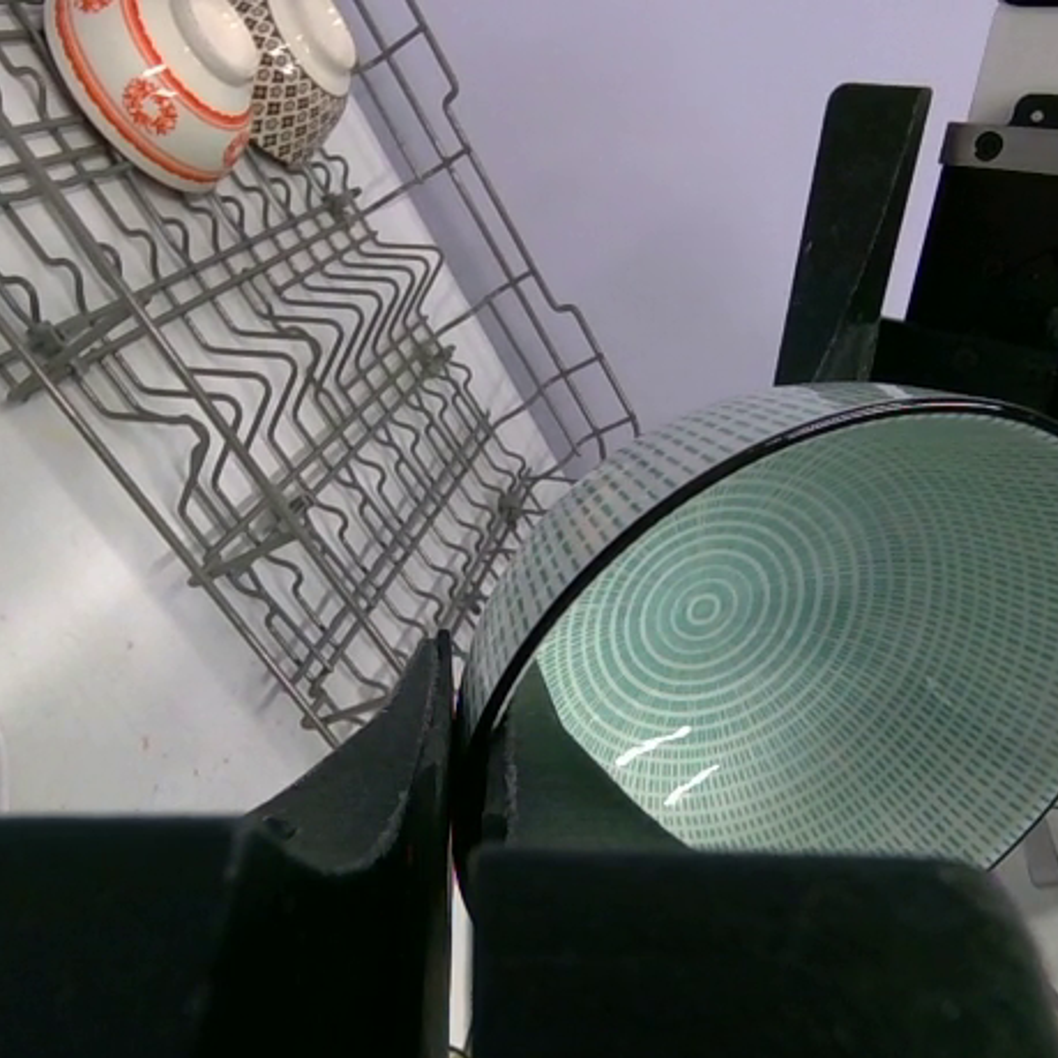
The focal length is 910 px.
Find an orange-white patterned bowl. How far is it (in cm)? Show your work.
Location: (160, 70)
Opposite edges: (72, 95), (250, 95)
Span in the image = 250 − 72 = 178 px
Real span ≈ 8.5 cm
Depth = focal length × real span / span in the image = 910 × 8.5 / 178 = 43.5 cm
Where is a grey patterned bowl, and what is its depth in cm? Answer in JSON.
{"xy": [830, 616], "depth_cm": 15.9}
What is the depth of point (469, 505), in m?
0.651
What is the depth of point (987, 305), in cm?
20.8
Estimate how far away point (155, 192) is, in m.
0.471
